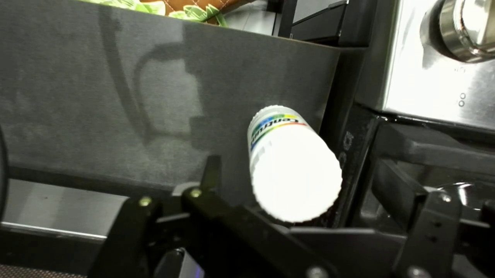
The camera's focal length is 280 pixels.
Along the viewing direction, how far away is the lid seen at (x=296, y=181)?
About 17.0 cm from the camera.

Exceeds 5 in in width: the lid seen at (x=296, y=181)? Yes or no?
no

